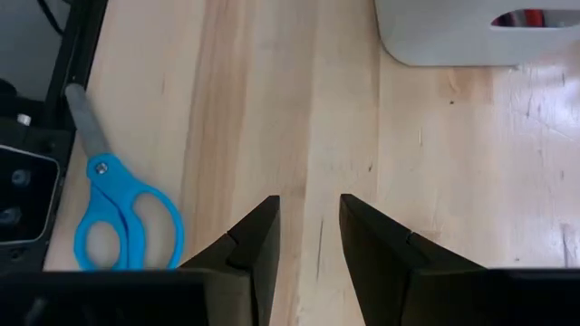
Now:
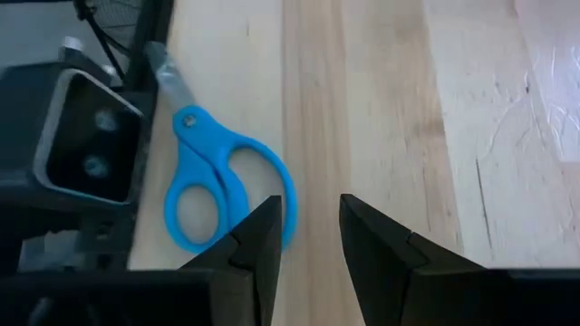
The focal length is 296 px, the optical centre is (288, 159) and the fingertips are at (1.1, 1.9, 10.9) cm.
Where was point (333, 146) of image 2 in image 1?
[220, 200]
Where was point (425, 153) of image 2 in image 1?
[288, 210]
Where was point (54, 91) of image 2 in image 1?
out of view
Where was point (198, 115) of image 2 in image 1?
[110, 164]
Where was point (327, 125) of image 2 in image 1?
[218, 182]
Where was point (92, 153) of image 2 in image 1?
[7, 207]
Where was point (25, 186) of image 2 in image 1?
out of view
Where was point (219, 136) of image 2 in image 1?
[127, 183]
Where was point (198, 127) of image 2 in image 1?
[109, 174]
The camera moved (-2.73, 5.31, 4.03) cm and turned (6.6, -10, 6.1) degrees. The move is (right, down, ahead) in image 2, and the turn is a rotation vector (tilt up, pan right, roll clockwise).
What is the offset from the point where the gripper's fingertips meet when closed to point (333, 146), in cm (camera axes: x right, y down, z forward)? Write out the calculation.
In image 1: (220, 200)
Lens distortion: small
Corrected for the turn = (220, 200) rotated by (-6.6, 10, -6.1) degrees = (278, 238)
Disparity in y = 238 - 146 = 92 px
Pixels from centre = 238 - 159 = 79 px
Depth = (focal length × move down - pixels from centre × move ahead) / disparity = (296 × 5.31 - 79 × 4.03) / 92 = (1571.76 - 318.37) / 92 = 1253.39 / 92 = 13.6 cm
Right of the camera = (x - centre x) × depth / focal length = (333 - 288) × 13.6 / 296 = 2.1 cm
Down from the camera = (y - centre y) × depth / focal length = (146 - 159) × 13.6 / 296 = -0.6 cm
From the fingertips = (right, down, depth) - fingertips = (2.1, -0.6, 13.6) - (1.1, 1.9, 10.9) = (1.0, -2.5, 2.7) cm
Between the fingers? no
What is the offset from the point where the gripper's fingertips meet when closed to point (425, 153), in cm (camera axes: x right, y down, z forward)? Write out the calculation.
In image 1: (288, 210)
Lens distortion: small
Corrected for the turn = (288, 210) rotated by (-6.6, 10, -6.1) degrees = (348, 244)
Disparity in y = 244 - 153 = 91 px
Pixels from centre = 244 - 159 = 85 px
Depth = (focal length × move down - pixels from centre × move ahead) / disparity = (296 × 5.31 - 85 × 4.03) / 91 = (1571.76 - 342.55) / 91 = 1229.21 / 91 = 13.5 cm
Right of the camera = (x - centre x) × depth / focal length = (425 - 288) × 13.5 / 296 = 6.2 cm
Down from the camera = (y - centre y) × depth / focal length = (153 - 159) × 13.5 / 296 = -0.3 cm
From the fingertips = (right, down, depth) - fingertips = (6.2, -0.3, 13.5) - (1.1, 1.9, 10.9) = (5.1, -2.2, 2.6) cm
Between the fingers? no
